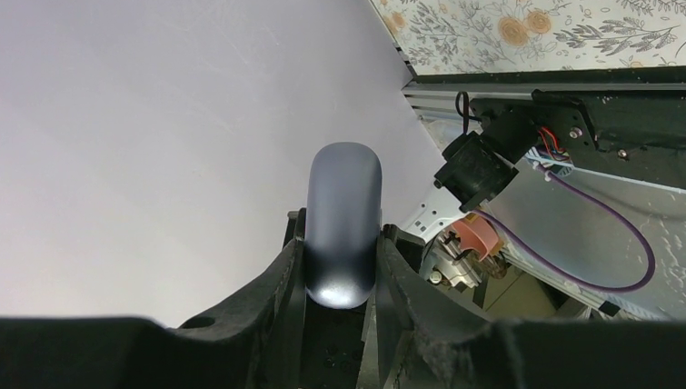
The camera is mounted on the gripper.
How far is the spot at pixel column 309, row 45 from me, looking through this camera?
The depth is 721 millimetres.
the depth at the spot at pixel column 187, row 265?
Estimated at 742 millimetres.
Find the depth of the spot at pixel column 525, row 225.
The spot at pixel column 525, row 225 sits about 807 millimetres away.
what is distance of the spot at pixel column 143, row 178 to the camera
675 millimetres or so.
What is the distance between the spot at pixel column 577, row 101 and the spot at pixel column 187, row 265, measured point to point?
Just about 680 millimetres.
